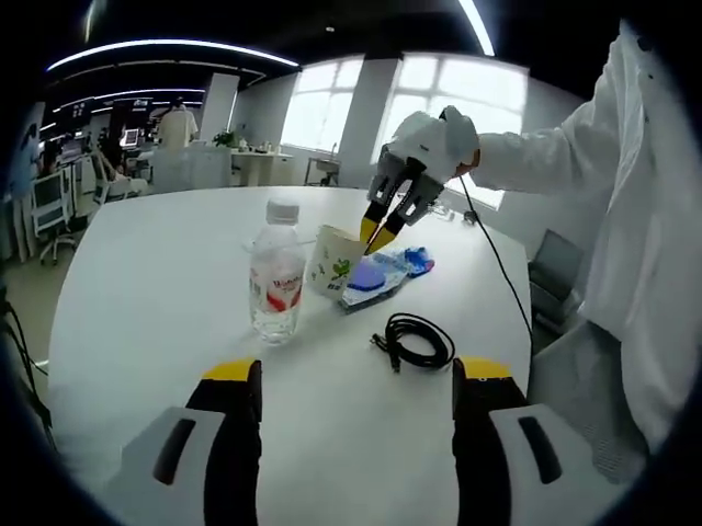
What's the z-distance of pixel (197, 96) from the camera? Maybe 142.8 inches.
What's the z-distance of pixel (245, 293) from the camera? Maybe 13.2 inches.
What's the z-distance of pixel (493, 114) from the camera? Maybe 72.1 inches.
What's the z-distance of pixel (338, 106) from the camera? Maybe 123.5 inches.
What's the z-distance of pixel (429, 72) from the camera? Maybe 83.6 inches.
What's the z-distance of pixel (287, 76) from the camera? Maybe 144.6 inches.
